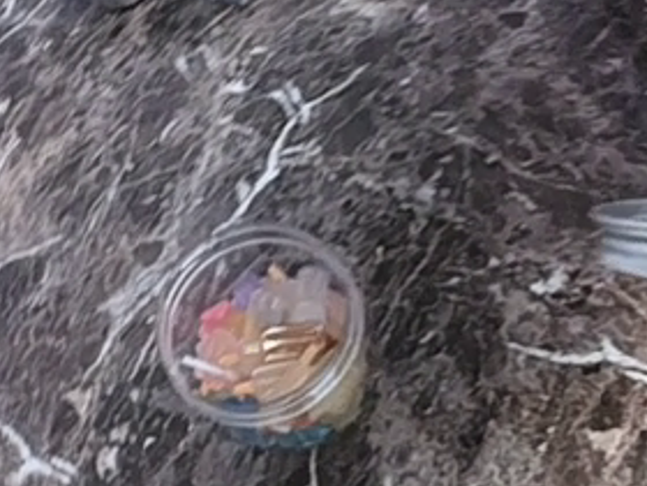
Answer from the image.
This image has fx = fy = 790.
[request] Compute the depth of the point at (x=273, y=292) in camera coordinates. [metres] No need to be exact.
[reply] approximately 0.34 metres
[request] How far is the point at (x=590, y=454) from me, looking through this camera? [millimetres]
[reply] approximately 314 millimetres
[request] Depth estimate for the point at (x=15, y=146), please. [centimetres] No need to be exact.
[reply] approximately 47 centimetres
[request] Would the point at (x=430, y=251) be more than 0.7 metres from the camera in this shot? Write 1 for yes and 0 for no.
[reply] 0
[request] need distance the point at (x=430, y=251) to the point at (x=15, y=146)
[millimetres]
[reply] approximately 268 millimetres
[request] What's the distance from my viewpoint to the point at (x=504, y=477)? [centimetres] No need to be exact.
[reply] approximately 32 centimetres
